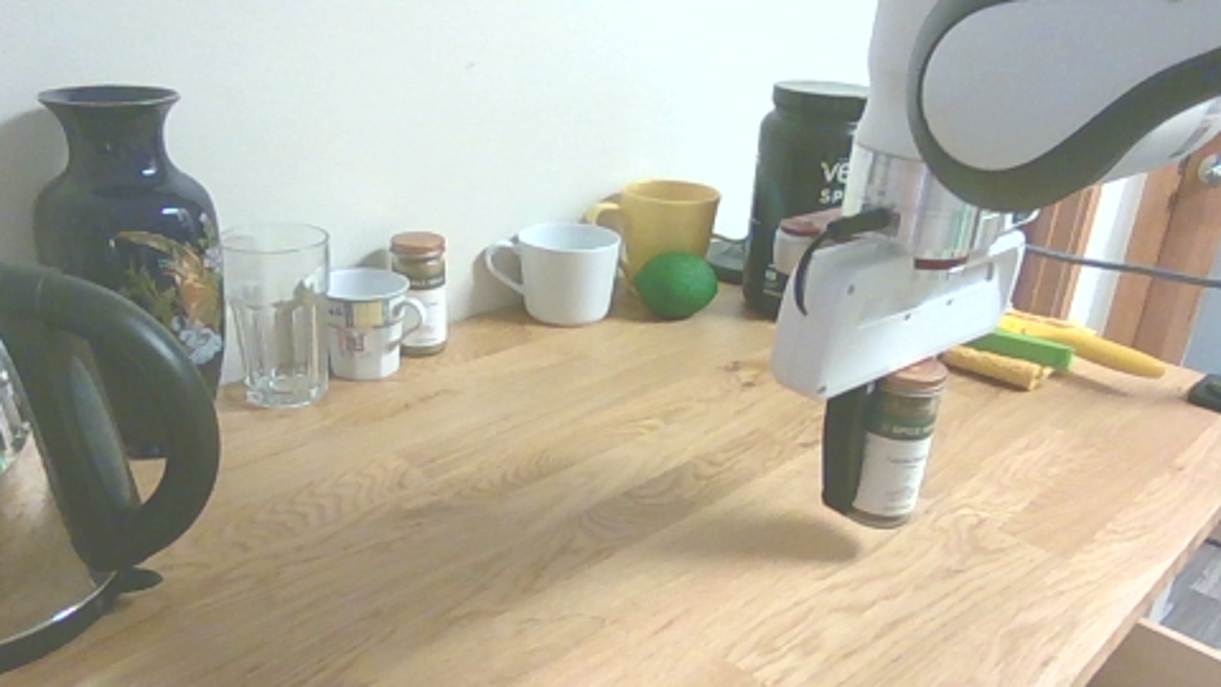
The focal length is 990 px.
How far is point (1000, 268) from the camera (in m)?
0.615
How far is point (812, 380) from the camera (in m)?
0.530
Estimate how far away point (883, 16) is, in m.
0.513
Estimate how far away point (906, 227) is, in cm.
53.0
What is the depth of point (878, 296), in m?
0.542
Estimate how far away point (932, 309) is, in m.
0.579
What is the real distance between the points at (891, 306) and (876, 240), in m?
0.038
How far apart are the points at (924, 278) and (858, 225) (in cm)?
7.0
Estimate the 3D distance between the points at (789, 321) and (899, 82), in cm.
13.4
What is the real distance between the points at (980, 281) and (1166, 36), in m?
0.262
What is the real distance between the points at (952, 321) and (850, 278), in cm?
12.3
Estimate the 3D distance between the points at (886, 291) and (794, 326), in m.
0.059
